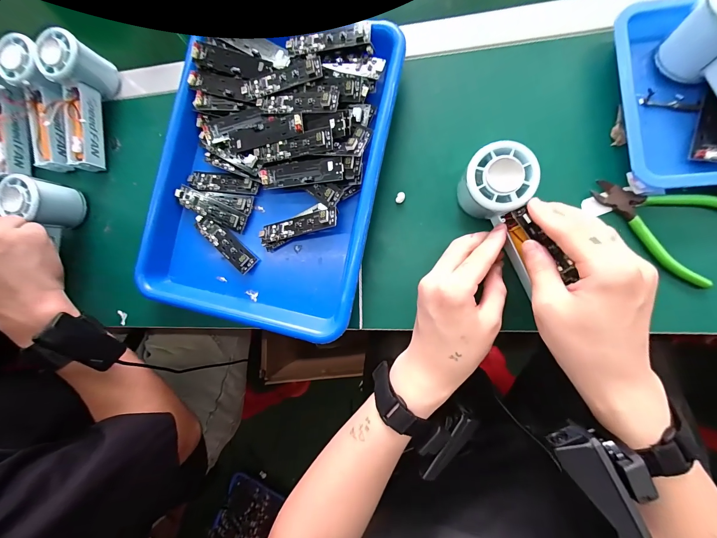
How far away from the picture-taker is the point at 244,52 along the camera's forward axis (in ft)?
1.12

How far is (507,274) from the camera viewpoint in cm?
29.6

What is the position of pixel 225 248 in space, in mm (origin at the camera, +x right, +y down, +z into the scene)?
(-151, -23, 343)

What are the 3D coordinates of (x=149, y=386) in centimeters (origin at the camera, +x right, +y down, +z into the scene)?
(-25.2, 14.1, 36.3)

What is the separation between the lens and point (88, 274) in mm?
382

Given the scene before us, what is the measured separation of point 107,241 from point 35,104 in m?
0.19

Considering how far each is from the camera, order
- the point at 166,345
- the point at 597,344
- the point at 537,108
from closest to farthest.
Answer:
1. the point at 597,344
2. the point at 537,108
3. the point at 166,345

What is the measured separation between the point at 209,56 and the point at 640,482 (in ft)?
1.77

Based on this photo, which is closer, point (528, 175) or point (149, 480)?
point (528, 175)

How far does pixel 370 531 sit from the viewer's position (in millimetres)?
305

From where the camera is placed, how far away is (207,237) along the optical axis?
0.35 meters

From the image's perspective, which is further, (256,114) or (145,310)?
(145,310)

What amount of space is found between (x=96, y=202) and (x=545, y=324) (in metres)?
0.54

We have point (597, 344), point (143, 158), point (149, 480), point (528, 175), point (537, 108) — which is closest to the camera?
point (597, 344)

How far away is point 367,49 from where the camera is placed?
1.036 ft

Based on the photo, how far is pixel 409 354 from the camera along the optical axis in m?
0.28

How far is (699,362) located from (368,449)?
0.88 m

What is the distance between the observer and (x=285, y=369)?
704mm

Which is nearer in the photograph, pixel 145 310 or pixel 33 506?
pixel 33 506

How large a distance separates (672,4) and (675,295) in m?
0.26

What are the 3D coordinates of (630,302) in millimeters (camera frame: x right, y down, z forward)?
(176, 22, 195)

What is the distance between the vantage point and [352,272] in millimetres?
296

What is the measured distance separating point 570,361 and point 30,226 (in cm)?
54.1
